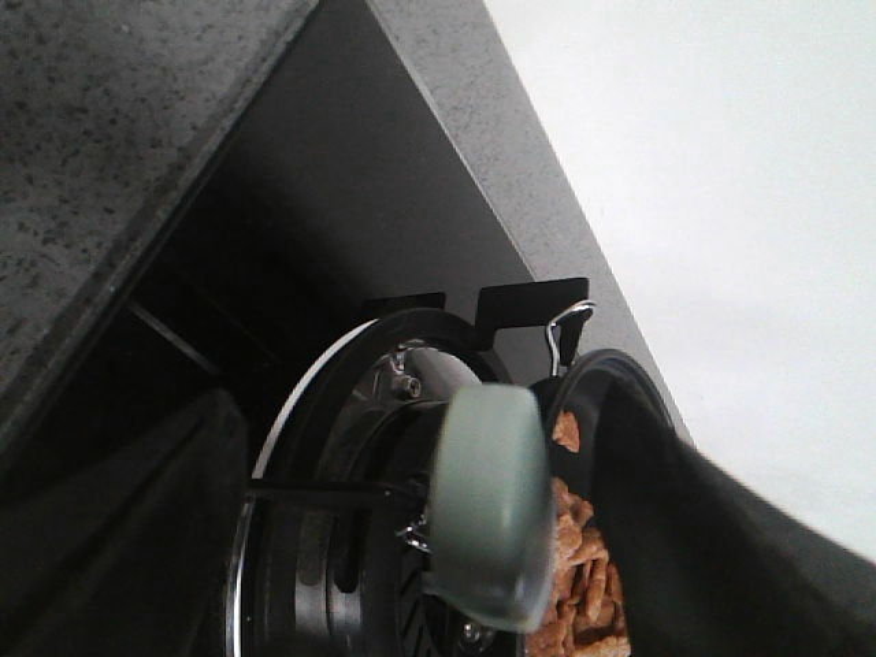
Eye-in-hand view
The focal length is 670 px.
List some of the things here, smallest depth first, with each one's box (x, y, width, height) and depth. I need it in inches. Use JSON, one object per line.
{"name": "black metal bracket", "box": [246, 479, 178, 32], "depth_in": 6.5}
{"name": "brown food piece", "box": [552, 411, 28, 42], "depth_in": 9.3}
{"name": "black bowl", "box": [531, 349, 144, 149], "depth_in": 9.4}
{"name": "black metal bracket", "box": [475, 278, 114, 89], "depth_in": 11.1}

